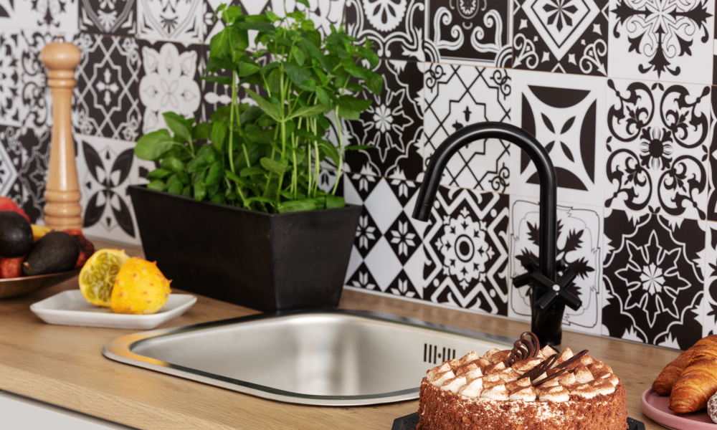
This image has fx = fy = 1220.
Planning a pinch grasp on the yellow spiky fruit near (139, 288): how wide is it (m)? 0.07 meters
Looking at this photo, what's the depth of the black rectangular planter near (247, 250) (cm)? 163 centimeters
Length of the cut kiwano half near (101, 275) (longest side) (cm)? 8 centimeters
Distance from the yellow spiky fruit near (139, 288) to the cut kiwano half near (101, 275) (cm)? 10 centimeters
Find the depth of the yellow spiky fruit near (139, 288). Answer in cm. 158 centimeters
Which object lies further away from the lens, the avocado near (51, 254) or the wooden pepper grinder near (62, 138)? the wooden pepper grinder
